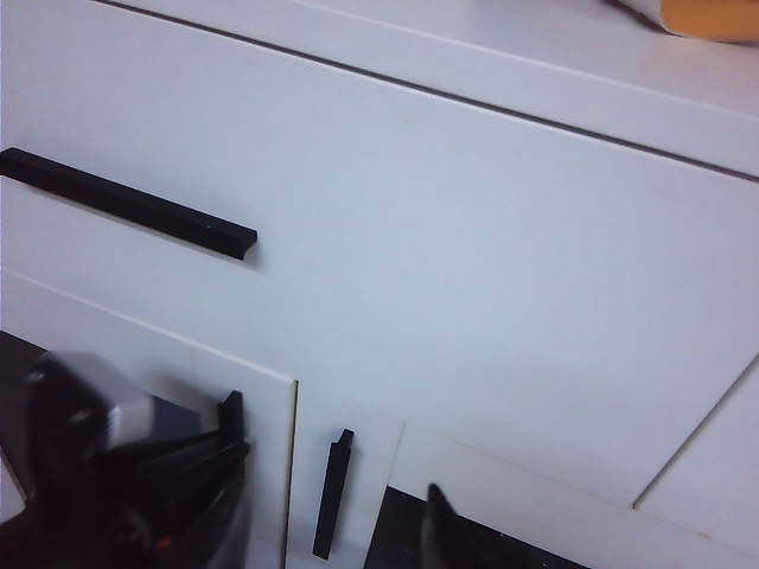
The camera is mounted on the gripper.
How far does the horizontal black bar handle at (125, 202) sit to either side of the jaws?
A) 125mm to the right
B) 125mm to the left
B)
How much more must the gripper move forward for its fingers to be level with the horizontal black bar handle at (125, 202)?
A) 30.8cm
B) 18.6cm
B)
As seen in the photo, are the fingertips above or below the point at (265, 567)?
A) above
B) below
A)
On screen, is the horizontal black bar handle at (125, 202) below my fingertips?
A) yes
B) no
B)
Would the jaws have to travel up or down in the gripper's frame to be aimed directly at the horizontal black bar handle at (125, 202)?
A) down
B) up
A)
